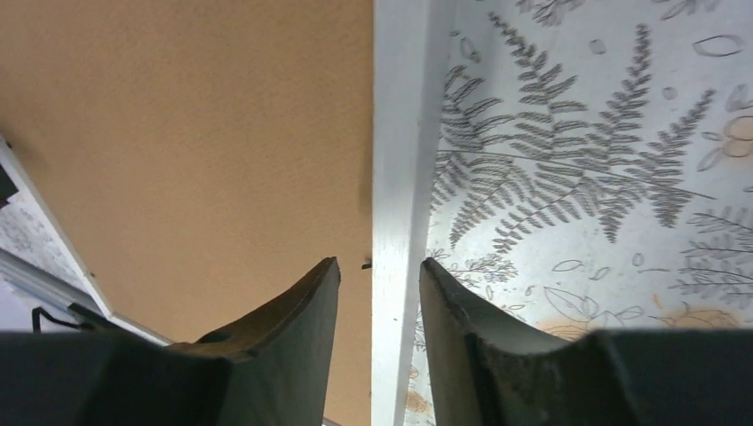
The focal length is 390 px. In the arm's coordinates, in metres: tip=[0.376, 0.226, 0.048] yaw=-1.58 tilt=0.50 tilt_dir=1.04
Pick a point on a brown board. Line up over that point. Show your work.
Brown board: pixel (186, 106)
Going straight down, the gripper lands at: (402, 229)
Error right in the image: about -0.115 m
Error up in the image: about 0.038 m
Image right, in the arm's axes = (cos(yaw), sin(yaw)) = (cos(-1.58), sin(-1.58)) = (-0.009, -1.000)
Image up, in the arm's axes = (-sin(yaw), cos(yaw)) = (1.000, -0.009)
Move = error right * image right + error up * image up = -0.115 * (-0.009, -1.000) + 0.038 * (1.000, -0.009) = (0.039, 0.115) m
Target = tip + move = (0.376, 0.226) + (0.039, 0.115) = (0.415, 0.341) m
Length of the move = sqrt(0.039^2 + 0.115^2) = 0.121 m
Lined up before moving (within 0.02 m)? 0.121 >= 0.02, so no
